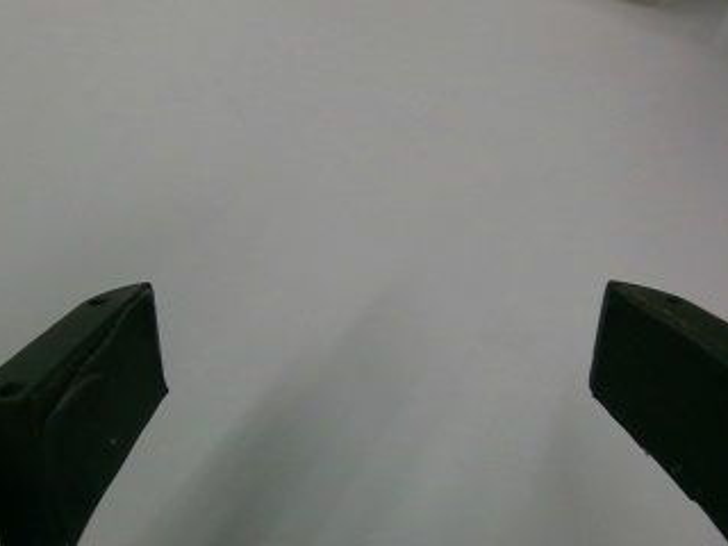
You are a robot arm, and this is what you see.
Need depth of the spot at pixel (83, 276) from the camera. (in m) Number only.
0.16
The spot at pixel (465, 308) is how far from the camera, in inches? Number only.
7
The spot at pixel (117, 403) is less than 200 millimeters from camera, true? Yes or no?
Yes.
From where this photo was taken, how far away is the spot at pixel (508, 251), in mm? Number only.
198
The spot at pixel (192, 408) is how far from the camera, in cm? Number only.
14
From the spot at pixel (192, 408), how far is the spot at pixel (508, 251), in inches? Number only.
5
